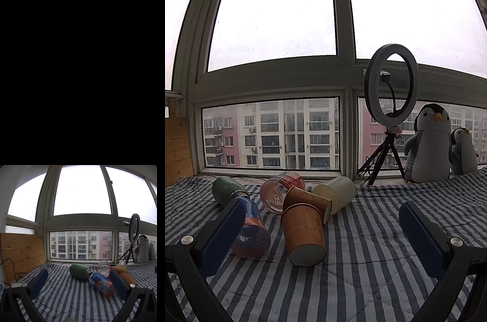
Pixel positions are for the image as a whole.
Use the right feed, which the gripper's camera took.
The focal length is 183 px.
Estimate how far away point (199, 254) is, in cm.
5.7
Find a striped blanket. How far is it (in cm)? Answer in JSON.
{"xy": [379, 269], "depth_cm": 21.4}
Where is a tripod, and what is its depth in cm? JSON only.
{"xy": [392, 85], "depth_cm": 58.8}
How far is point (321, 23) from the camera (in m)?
0.62
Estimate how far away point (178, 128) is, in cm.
60.9
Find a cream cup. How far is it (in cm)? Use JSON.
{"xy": [338, 192], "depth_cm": 39.0}
